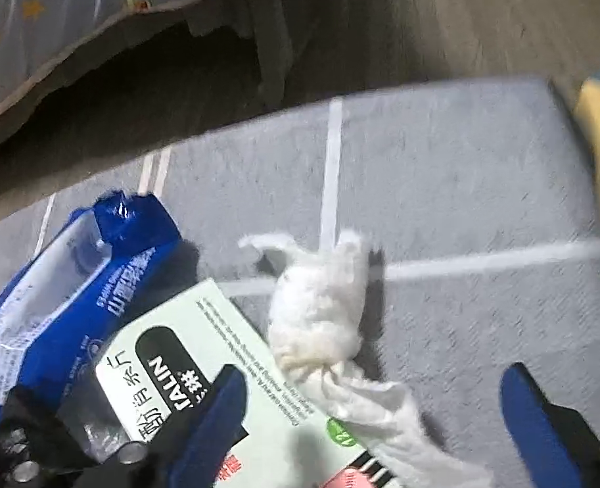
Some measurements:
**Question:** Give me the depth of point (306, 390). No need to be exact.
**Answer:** About 5 in

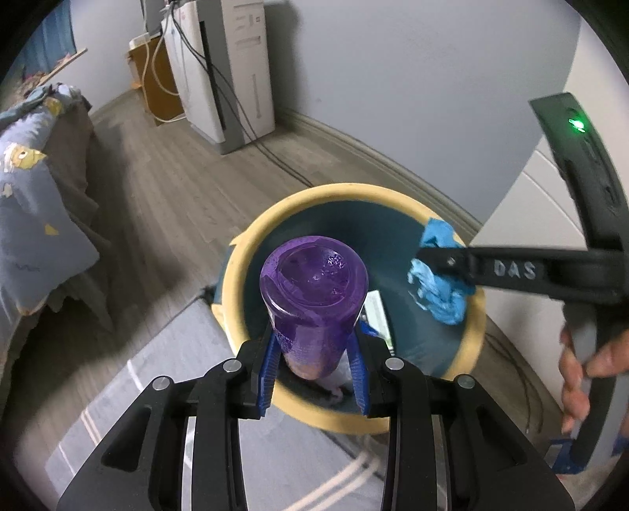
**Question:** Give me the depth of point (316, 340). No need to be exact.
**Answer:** About 3 in

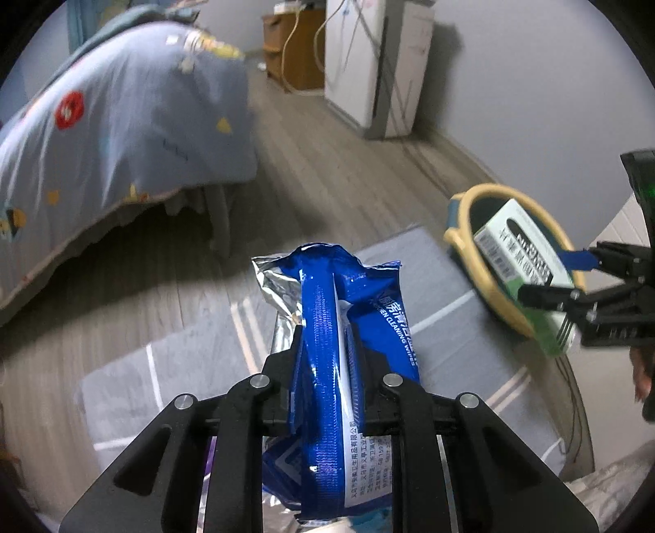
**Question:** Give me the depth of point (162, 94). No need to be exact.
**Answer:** About 10 in

